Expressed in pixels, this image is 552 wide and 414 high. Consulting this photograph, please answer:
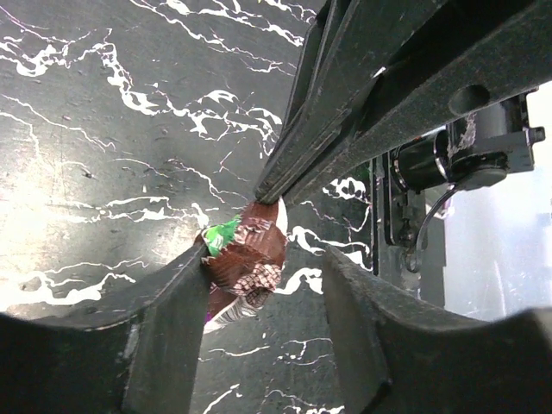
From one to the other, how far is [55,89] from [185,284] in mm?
216

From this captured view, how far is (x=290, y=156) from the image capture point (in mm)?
117

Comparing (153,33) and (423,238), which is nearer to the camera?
(153,33)

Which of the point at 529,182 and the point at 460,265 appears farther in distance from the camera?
the point at 529,182

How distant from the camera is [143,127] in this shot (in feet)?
0.877

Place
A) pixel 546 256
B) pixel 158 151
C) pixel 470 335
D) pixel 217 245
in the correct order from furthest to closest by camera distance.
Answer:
pixel 546 256 > pixel 158 151 > pixel 217 245 > pixel 470 335

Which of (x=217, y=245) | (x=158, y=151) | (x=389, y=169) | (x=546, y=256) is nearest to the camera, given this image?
(x=217, y=245)

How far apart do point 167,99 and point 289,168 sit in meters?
0.201

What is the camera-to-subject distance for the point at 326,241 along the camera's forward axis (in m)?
0.345

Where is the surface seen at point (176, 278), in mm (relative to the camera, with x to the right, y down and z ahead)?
(-27, 20, 100)

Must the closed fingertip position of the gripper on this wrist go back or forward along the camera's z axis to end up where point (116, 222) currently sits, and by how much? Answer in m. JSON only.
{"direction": "forward", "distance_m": 0.095}

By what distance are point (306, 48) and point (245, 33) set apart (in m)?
0.232

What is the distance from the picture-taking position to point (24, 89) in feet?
0.750

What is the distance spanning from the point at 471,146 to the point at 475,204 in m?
0.245

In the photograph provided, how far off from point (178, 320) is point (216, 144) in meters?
0.224

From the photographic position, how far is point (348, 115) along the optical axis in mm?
104

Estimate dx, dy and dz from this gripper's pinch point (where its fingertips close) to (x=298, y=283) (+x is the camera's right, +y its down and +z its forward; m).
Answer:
(0.029, 0.051, 0.168)

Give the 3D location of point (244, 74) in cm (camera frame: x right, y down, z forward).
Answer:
(-2.4, -13.1, 32.8)

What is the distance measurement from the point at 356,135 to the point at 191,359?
0.089 m

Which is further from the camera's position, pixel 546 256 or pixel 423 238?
pixel 546 256

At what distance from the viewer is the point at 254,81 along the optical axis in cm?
33.3

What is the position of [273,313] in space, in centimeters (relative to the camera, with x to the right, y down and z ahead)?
(0.4, 9.2, 29.8)

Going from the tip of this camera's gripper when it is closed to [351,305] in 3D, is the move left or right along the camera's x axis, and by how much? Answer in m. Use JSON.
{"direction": "right", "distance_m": 0.024}

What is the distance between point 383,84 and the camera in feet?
0.330

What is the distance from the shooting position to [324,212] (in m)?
0.350

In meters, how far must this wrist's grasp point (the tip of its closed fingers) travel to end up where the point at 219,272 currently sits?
0.033

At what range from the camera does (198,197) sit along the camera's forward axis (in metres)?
0.281
